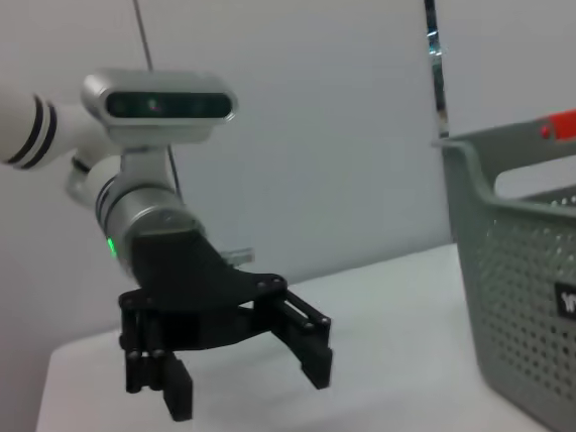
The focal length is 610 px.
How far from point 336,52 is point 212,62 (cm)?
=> Approx. 17.4 centimeters
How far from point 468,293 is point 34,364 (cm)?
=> Approx. 60.6 centimeters
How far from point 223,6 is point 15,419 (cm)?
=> Approx. 61.7 centimeters
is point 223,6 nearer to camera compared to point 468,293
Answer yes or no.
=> No
